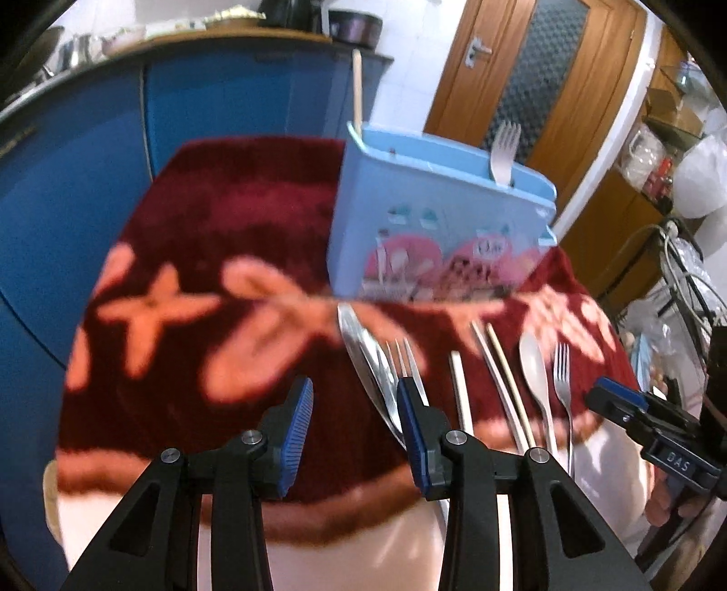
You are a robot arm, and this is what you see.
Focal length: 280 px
Q1. I'm trying to tell which is farther from the camera, the spot at (151, 373) or the spot at (499, 457). Format: JSON
A1. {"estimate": "spot at (151, 373)"}

Q2. Tell me how far into the scene the spot at (202, 166) sits, measured from the camera. Give it in millimeters. Format: JSON
A2. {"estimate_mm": 280}

Q3. Need to know if the spot at (247, 476) is further from the camera than the spot at (507, 396). Format: JSON
A3. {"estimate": false}

Q4. Please report the distance between the lens and the spot at (371, 313). Give it in millimeters. Format: JSON
A4. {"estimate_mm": 195}

Q5. Calculate the distance from the spot at (151, 373) to the spot at (499, 457). Give it in millimeters. Format: JSON
A5. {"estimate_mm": 178}

Q6. Can you estimate how far the spot at (507, 396) is from the spot at (141, 262)? Give it in millimeters. Format: JSON
A6. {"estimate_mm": 302}

